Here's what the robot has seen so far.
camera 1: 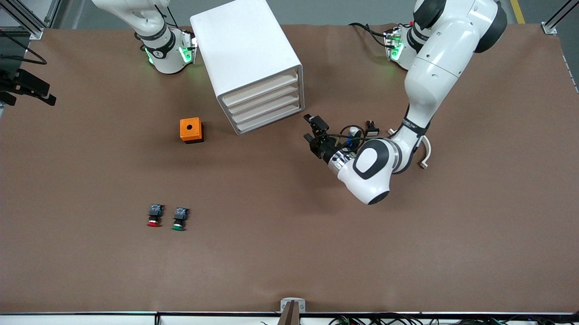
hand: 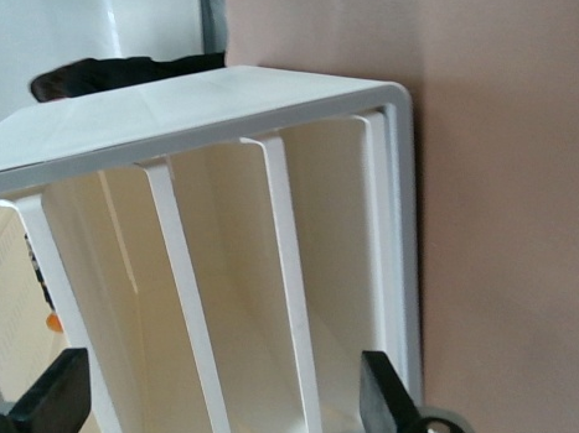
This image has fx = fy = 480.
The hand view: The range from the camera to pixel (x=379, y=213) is 12.7 inches.
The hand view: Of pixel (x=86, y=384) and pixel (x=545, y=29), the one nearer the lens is pixel (x=86, y=384).
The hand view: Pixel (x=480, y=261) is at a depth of 11.0 inches.
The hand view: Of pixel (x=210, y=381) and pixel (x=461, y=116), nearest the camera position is pixel (x=461, y=116).
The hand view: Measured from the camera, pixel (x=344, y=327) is 16.5 inches away.
